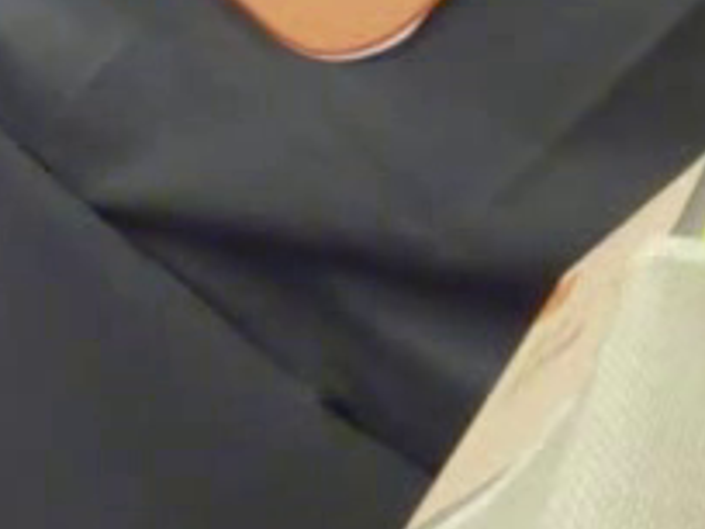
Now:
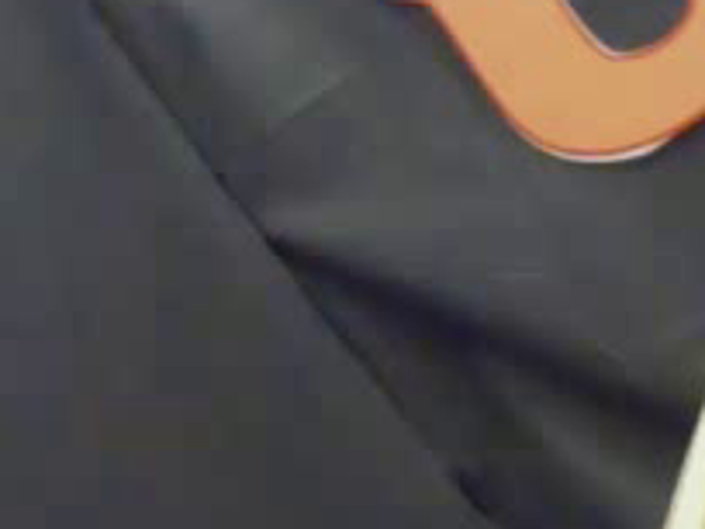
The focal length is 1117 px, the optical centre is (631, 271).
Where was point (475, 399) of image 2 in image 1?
[326, 317]
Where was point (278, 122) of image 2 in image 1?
[78, 97]
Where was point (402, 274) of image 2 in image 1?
[222, 210]
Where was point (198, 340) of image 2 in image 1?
[52, 313]
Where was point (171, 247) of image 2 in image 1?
[9, 233]
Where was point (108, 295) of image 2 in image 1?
out of view
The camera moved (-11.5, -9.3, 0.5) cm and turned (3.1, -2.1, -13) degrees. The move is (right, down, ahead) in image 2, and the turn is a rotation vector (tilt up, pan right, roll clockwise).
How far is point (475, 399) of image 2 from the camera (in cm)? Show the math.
In image 1: (326, 317)
Lens distortion: too large to triangulate
Depth by eye ≈ 102.6 cm
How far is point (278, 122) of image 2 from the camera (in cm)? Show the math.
In image 1: (78, 97)
Lens distortion: too large to triangulate
Depth by eye ≈ 97.4 cm
